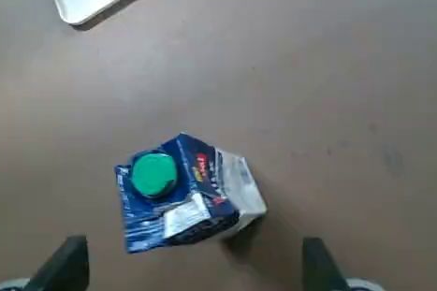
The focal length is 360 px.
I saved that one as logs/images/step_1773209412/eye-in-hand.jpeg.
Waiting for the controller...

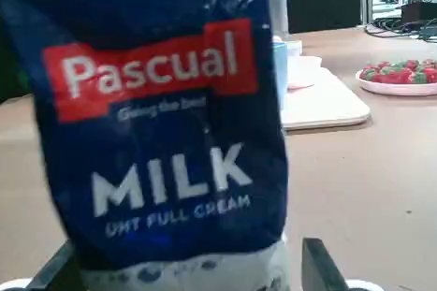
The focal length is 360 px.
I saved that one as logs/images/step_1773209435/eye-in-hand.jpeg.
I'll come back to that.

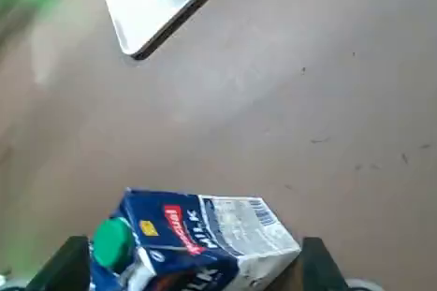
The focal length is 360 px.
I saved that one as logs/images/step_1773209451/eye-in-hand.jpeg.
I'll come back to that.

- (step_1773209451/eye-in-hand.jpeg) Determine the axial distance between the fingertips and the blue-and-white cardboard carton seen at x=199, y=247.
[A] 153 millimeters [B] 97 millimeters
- B
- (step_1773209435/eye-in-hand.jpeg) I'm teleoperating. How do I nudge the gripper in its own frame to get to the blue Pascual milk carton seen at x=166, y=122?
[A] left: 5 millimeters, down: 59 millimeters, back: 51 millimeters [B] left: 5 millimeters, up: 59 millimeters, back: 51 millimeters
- B
